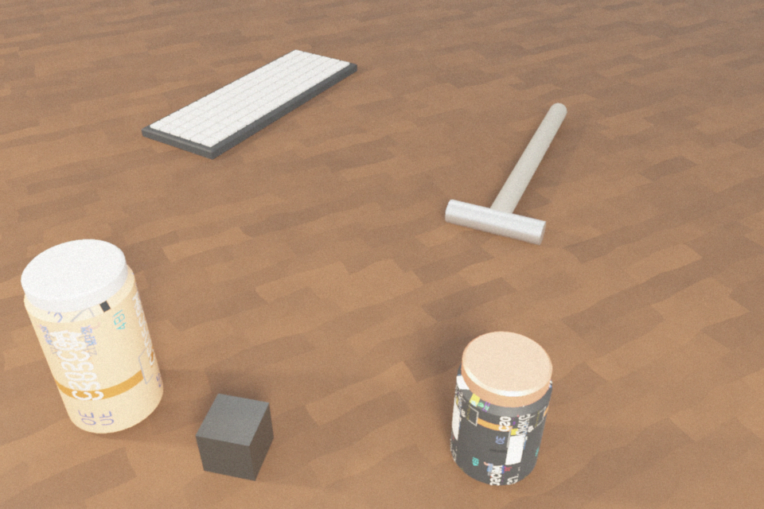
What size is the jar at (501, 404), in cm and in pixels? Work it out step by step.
Physical size ≈ 11.5 cm
Endpoints: (493, 484), (510, 333)
Apparent size = √((510 − 493)² + (484 − 333)²) = 152 px
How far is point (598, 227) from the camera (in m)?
0.808
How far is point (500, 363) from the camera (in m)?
0.491
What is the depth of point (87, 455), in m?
0.552
